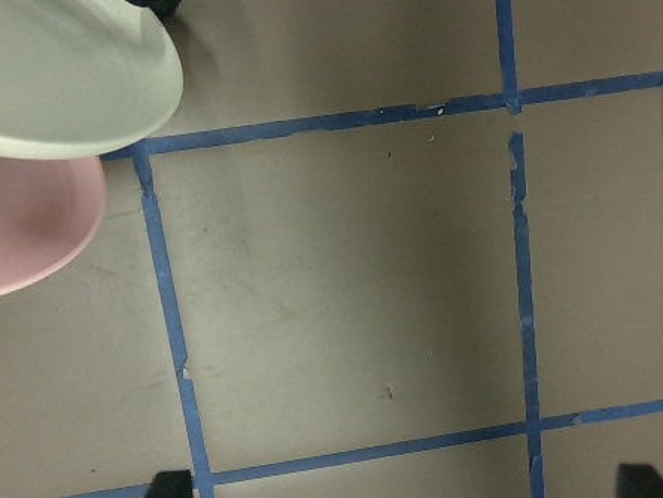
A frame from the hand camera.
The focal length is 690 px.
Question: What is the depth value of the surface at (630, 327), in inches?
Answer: 19.4 in, roughly.

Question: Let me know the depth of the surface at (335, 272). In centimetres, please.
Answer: Roughly 46.3 cm from the viewpoint.

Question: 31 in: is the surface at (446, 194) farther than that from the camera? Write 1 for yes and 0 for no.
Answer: 0

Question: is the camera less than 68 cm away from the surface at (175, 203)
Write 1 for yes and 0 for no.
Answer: 1

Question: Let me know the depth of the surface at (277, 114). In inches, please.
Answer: That's 17.1 in.

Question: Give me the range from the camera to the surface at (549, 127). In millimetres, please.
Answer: The camera is 450 mm from the surface at (549, 127).

